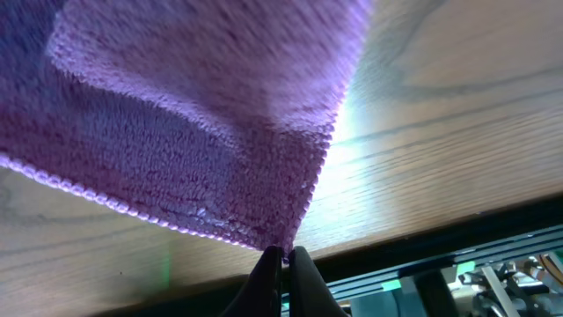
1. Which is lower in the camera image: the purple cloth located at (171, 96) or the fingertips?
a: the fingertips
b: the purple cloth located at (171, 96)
a
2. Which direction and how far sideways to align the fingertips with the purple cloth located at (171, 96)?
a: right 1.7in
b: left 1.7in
b
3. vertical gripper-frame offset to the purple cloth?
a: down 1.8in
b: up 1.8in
b
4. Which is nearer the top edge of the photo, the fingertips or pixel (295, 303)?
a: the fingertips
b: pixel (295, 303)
a
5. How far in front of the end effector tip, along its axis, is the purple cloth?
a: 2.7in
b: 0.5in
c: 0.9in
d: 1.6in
d
